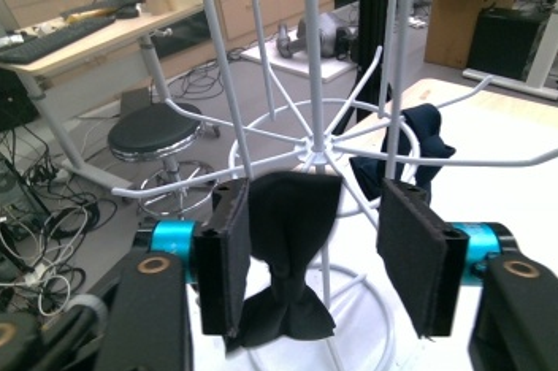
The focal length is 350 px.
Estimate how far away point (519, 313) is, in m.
0.055
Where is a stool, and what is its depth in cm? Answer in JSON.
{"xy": [152, 133], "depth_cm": 108.9}
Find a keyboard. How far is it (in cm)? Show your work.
Position in the image: (40, 46)
Edge pixels: (2, 62), (111, 18)
Size in the image = √((111 − 2)² + (62 − 18)²) = 118 px
Real size ≈ 41.7 cm
Distance = focal length × real size / size in the image = 350 × 41.7 / 118 = 123.7 cm
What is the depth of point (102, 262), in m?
1.278
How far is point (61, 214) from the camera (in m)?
1.449
